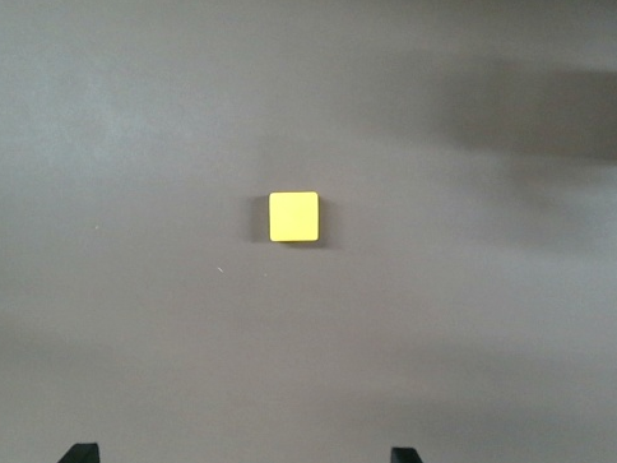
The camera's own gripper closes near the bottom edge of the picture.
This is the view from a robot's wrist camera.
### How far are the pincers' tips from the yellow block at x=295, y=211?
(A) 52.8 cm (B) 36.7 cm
B

